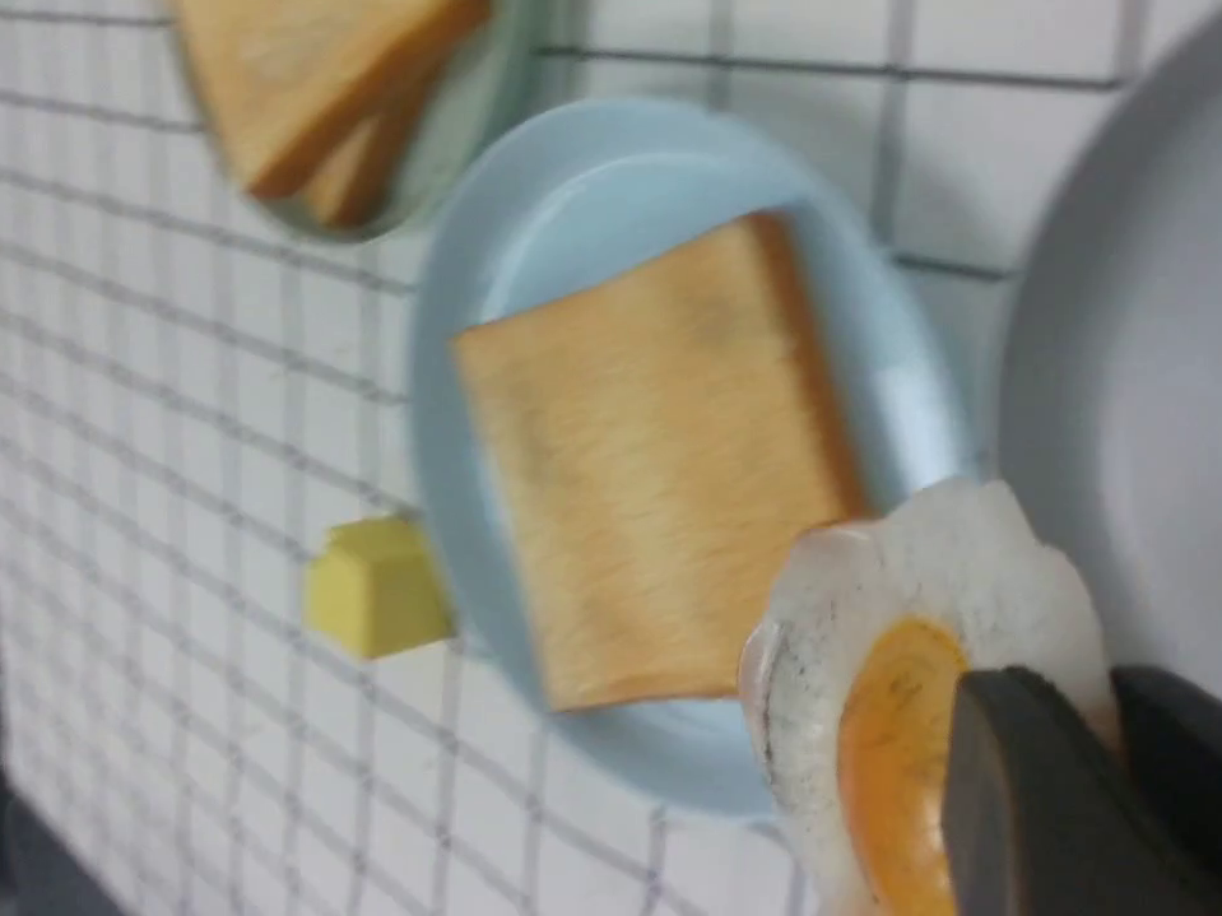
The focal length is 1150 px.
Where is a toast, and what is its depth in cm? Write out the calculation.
Location: (656, 421)
Endpoints: (619, 276), (731, 695)
Apparent size = √((731 - 619)² + (695 - 276)²) = 434 px
Physical size ≈ 10.6 cm
Depth = focal length × physical size / apparent size = 1150 × 10.6 / 434 = 28.1 cm
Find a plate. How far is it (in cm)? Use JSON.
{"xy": [617, 175], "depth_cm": 30.0}
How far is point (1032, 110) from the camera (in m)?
0.229
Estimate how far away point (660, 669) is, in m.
0.298
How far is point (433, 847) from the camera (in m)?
0.421
